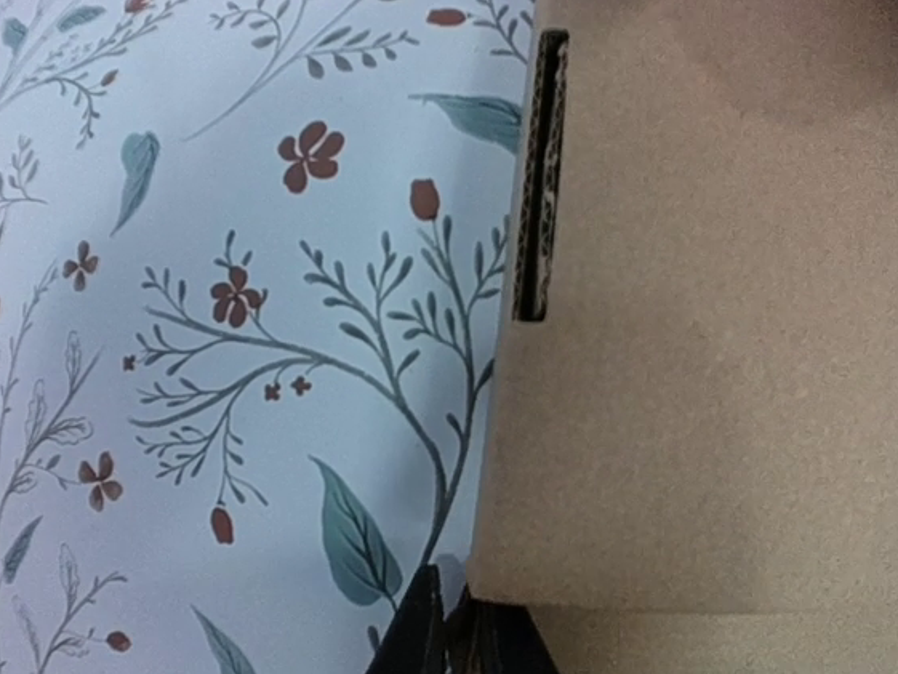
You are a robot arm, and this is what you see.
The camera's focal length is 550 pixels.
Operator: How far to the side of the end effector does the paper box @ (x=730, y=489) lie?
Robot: It's 1.5 inches right.
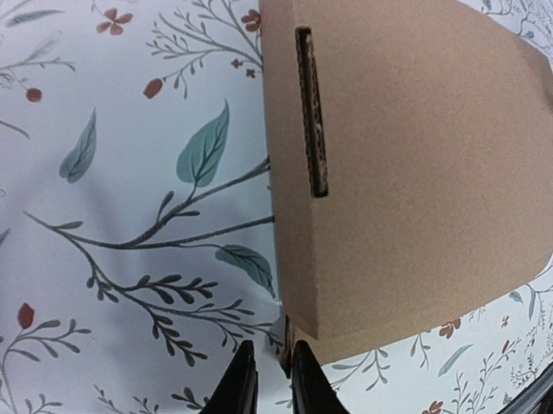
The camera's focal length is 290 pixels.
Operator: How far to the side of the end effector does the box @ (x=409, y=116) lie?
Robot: It's 1.7 inches right.
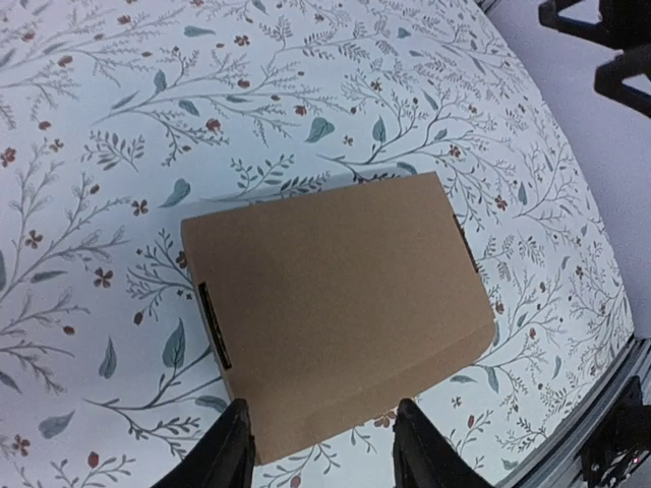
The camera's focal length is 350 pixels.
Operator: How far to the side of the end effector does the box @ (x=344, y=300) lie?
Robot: It's 0.5 inches right.
